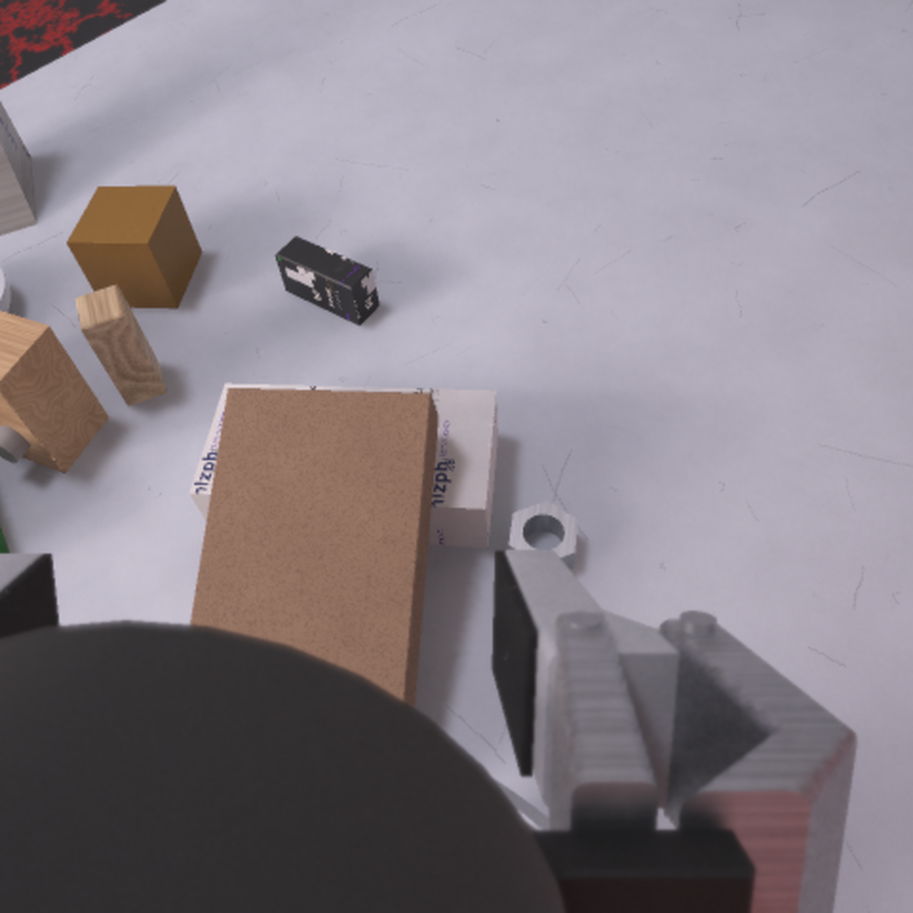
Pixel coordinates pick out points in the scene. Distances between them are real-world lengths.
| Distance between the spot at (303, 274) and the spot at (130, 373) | 3.9 in |
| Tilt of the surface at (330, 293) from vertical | 0° |
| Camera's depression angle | 55° |
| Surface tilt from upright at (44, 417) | 0° |
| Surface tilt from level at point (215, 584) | 18° |
